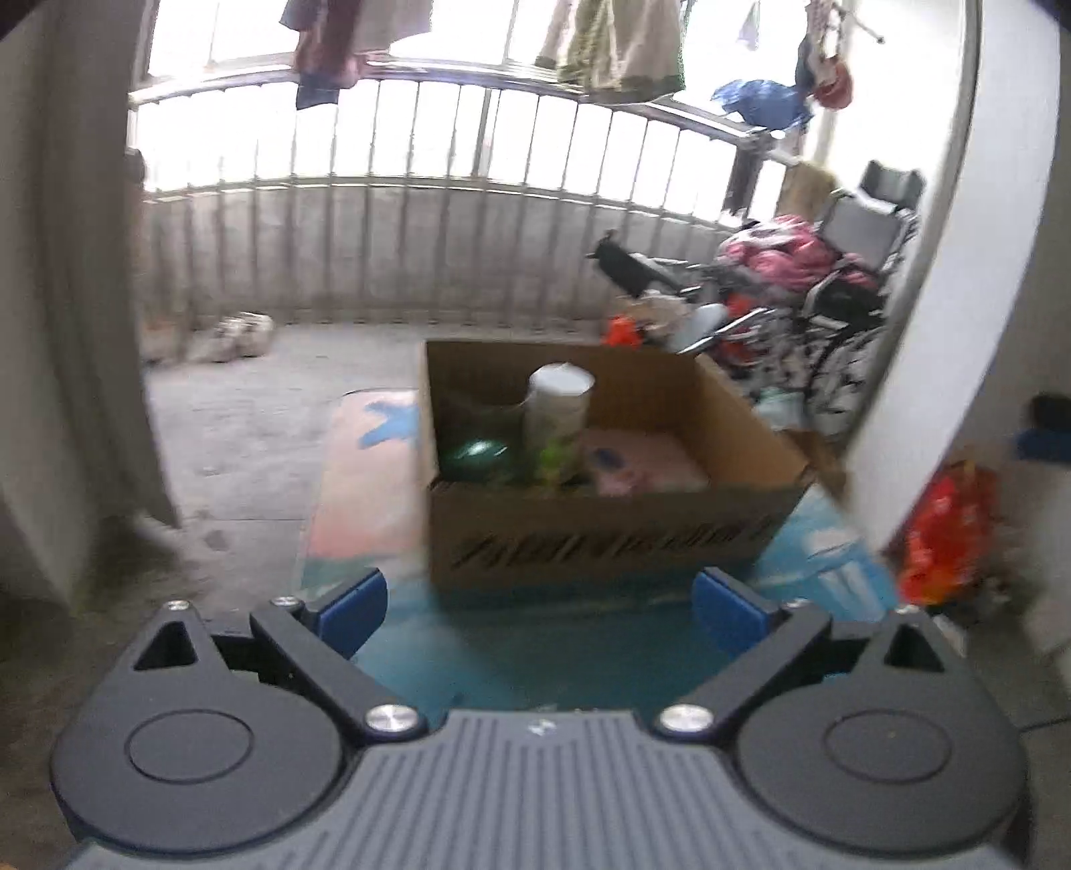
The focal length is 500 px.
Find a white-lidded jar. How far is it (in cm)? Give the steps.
Pixel: (559, 388)
Endpoints: (544, 473), (565, 363)
Span in the image = √((565 − 544)² + (473 − 363)²) = 112 px
Real span ≈ 10.5 cm
Distance = focal length × real span ÷ span in the image = 500 × 10.5 ÷ 112 = 46.9 cm
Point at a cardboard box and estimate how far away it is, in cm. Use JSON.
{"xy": [488, 536], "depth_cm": 34.0}
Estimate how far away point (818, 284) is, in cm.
130.8
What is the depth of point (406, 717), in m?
0.061
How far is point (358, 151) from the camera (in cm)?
156.3
